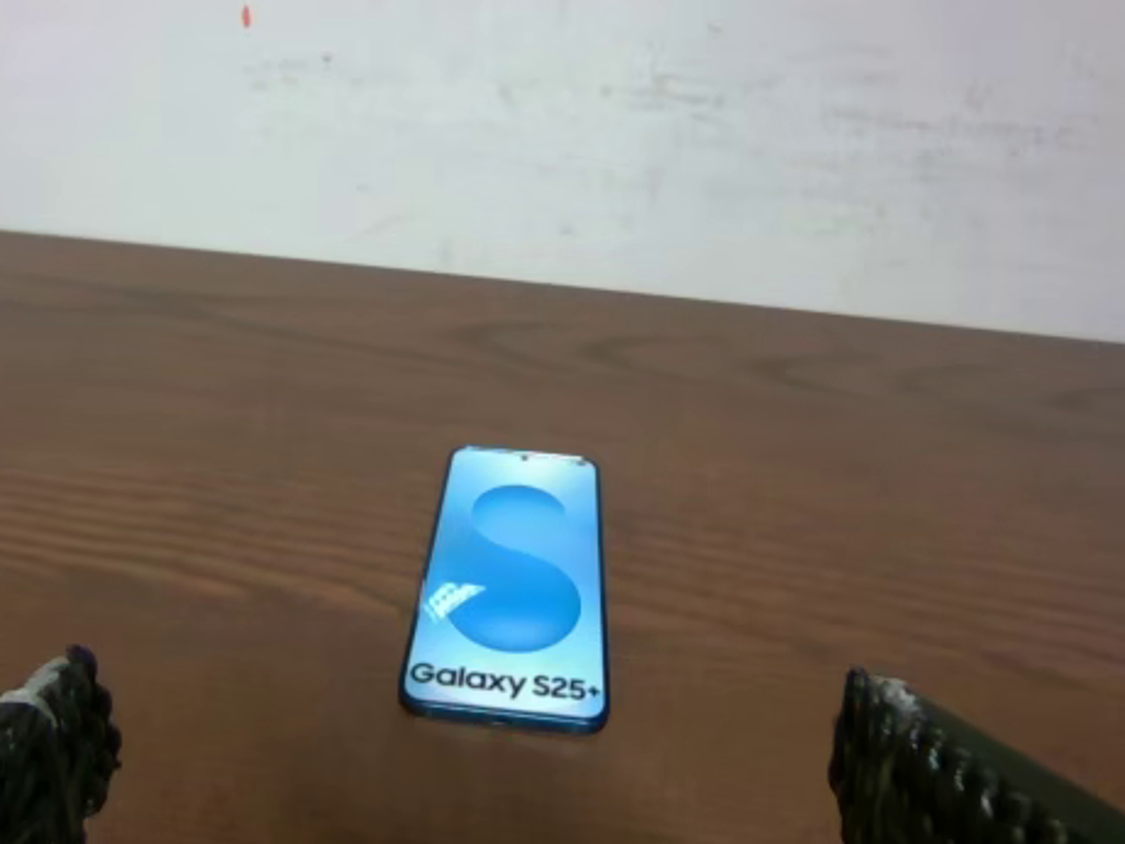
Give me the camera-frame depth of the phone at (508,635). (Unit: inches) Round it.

~12 in.

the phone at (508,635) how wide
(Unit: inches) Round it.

~3 in.

